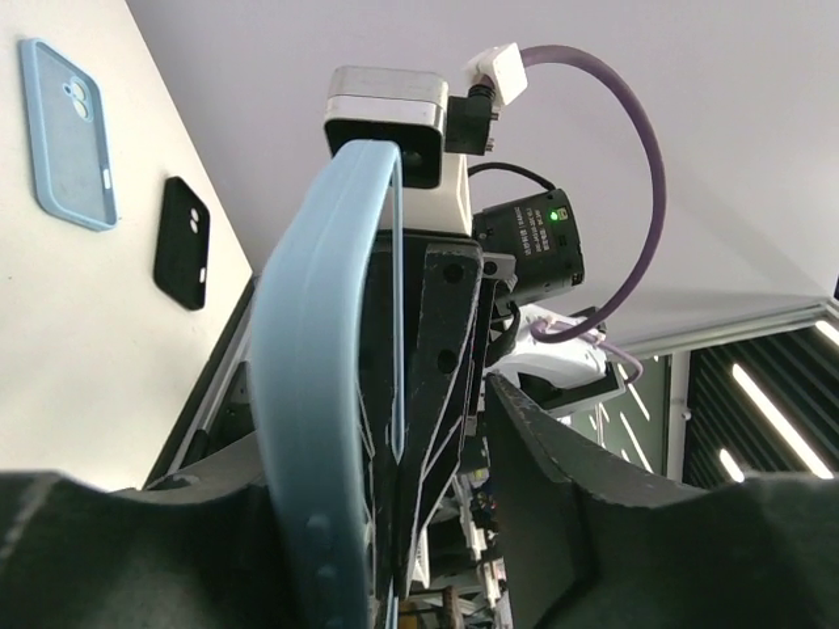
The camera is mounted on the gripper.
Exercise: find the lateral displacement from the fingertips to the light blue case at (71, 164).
Left by 11.6 inches

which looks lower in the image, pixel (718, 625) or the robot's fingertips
Pixel (718, 625)

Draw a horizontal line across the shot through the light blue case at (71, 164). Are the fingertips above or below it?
Below

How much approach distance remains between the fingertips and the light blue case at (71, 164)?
11.6 inches

